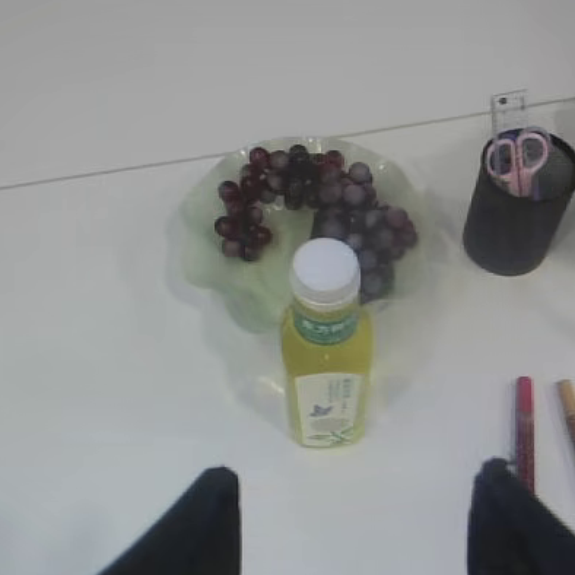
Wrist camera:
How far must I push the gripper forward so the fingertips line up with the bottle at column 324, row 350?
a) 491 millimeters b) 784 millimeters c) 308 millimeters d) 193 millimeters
c)
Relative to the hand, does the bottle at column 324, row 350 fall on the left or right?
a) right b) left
b)
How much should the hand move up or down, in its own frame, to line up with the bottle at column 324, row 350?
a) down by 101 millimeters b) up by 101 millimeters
a)
